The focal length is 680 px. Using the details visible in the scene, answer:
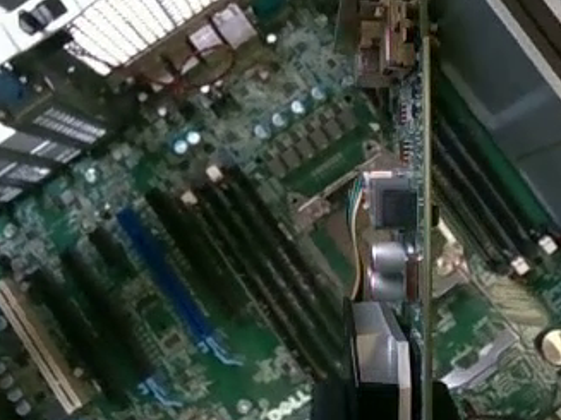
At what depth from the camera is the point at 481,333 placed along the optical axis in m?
0.401

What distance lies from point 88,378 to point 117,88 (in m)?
0.171

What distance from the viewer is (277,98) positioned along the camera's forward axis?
41.3cm

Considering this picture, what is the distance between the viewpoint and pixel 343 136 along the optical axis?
0.408m

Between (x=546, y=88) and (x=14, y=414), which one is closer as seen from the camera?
(x=546, y=88)

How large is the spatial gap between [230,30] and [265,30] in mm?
34

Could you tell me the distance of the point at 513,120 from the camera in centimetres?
34.6

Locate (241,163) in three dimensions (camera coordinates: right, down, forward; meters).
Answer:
(-0.023, -0.029, 0.412)

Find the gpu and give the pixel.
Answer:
[424,120]

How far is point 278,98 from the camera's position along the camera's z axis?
0.413m

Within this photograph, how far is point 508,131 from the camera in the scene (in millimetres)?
369

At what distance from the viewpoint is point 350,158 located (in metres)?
0.408

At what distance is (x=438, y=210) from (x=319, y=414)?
0.984 feet

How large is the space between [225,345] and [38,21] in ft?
0.709

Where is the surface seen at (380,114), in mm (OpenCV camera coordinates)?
(61, -59, 407)

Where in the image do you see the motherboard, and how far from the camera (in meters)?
(208, 240), 0.411 meters

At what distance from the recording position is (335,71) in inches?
16.16
